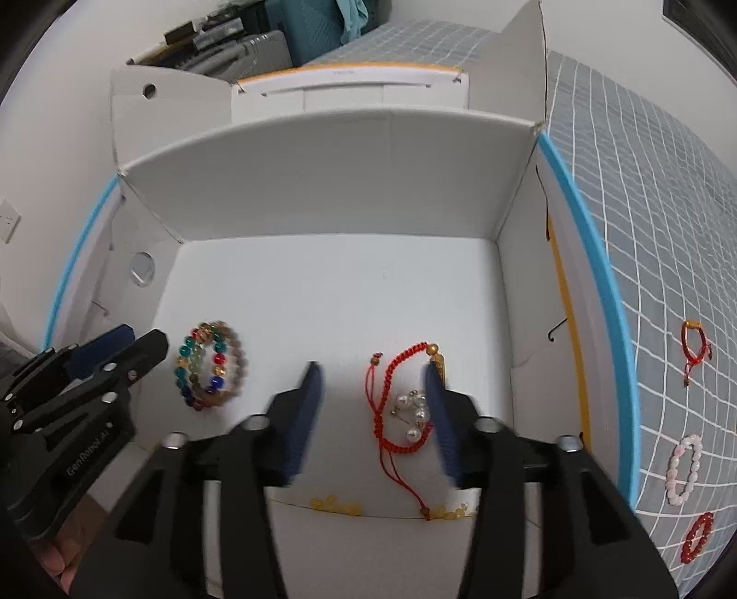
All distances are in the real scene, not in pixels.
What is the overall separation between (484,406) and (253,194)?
0.763ft

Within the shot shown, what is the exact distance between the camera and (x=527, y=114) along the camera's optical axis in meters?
0.141

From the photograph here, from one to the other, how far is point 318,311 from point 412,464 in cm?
12.9

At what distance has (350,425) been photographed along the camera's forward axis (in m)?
0.176

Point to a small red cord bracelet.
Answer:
(695, 346)

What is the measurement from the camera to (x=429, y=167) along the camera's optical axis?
0.171 meters

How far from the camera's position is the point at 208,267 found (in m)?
0.239

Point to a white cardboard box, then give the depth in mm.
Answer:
[322,156], 167 mm

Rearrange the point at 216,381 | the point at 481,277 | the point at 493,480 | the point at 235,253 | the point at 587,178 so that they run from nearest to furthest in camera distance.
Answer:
the point at 493,480, the point at 216,381, the point at 481,277, the point at 235,253, the point at 587,178

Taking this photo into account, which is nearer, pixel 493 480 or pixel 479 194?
pixel 493 480

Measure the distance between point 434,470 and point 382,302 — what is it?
0.414 feet

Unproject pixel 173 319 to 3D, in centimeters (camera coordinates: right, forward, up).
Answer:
(-19.1, 21.9, -1.8)

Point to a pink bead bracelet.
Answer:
[683,469]

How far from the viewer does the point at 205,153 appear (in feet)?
0.512

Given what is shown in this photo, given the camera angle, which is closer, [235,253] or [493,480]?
[493,480]

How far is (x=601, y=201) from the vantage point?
0.265 meters

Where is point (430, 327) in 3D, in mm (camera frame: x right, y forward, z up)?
(39, 202, -20)

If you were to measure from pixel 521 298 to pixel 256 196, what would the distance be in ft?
0.698

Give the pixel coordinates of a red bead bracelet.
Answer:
(697,537)

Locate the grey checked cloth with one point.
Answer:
[645,207]

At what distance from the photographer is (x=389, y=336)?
0.201 metres

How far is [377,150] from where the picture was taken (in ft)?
0.531
